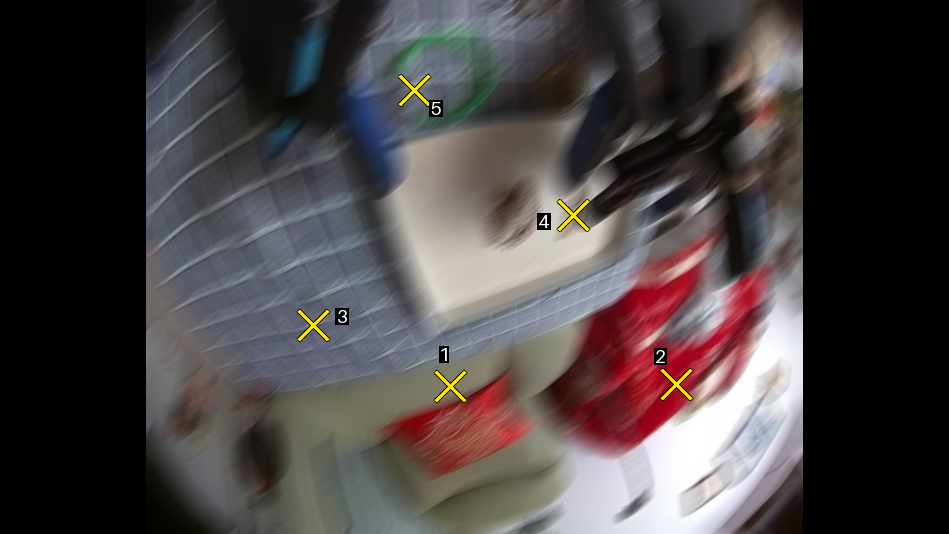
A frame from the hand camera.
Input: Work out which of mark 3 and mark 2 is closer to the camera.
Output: mark 3
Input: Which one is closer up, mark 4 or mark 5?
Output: mark 5
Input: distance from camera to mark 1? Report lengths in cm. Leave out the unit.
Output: 62.0
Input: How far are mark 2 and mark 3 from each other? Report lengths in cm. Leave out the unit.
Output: 177.5
